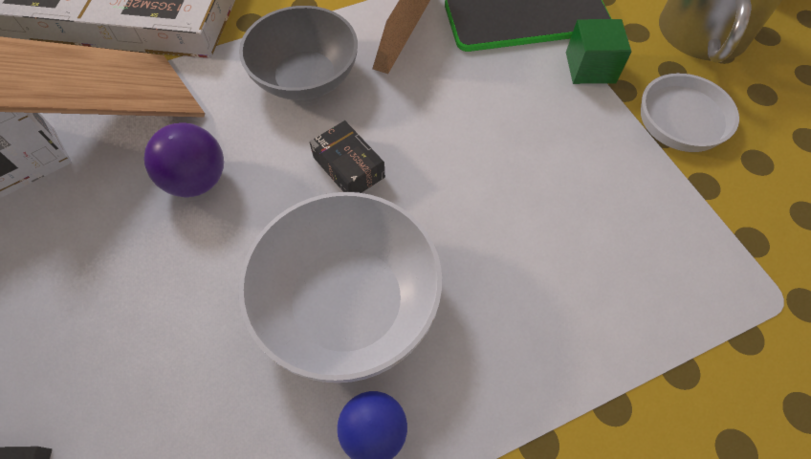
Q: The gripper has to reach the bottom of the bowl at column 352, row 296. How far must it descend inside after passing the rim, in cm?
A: 3.7
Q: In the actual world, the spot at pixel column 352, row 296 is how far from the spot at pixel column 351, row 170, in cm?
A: 9.9
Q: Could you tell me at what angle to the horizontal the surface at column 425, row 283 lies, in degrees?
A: 53
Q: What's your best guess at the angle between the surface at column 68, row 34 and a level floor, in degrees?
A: 90
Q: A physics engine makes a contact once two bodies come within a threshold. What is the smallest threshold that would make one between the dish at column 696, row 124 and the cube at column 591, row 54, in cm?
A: 2.5
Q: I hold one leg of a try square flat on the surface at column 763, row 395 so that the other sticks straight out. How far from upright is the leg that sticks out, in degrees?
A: 0
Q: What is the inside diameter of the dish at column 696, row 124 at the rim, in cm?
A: 7.5
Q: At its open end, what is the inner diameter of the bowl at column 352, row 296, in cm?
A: 12.5
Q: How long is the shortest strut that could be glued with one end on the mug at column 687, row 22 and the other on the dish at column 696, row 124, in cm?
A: 1.6
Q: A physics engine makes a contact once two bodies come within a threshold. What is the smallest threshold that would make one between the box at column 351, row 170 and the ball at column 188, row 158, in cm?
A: 6.7
